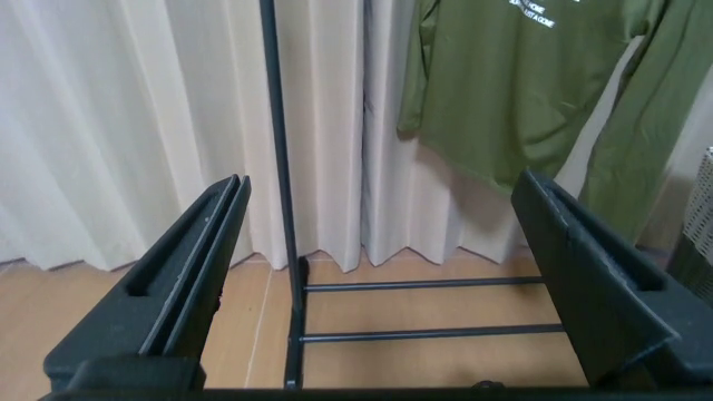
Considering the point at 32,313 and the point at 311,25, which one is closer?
the point at 311,25

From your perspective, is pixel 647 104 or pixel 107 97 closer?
pixel 647 104

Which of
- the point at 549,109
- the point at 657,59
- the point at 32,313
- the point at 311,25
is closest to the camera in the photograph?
the point at 657,59

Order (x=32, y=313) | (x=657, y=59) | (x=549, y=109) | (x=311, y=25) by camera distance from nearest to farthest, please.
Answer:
(x=657, y=59), (x=549, y=109), (x=311, y=25), (x=32, y=313)

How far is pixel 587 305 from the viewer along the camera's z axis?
0.366ft

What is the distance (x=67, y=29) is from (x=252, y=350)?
786 millimetres

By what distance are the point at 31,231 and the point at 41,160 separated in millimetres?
269

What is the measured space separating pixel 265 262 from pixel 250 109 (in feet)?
1.607

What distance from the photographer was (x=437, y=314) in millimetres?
956

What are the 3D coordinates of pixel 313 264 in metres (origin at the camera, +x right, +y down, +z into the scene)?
(-0.112, 0.194, 1.104)

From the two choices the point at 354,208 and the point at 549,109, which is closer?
the point at 549,109

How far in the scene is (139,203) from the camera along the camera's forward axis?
3.124 feet

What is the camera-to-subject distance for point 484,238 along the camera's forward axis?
103.5cm

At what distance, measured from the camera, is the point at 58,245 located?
1.052 meters

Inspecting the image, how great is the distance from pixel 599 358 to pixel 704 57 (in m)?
0.517

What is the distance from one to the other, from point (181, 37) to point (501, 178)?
2.243ft

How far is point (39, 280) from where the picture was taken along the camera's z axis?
3.506 feet

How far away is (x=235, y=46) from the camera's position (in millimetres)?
760

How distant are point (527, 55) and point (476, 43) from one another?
0.095 meters

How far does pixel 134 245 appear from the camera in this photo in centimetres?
105.4

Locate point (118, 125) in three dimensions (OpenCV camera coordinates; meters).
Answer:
(-0.534, -0.173, 0.836)

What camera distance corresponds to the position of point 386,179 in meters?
0.909

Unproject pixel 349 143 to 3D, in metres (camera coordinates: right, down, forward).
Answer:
(-0.003, -0.130, 0.830)
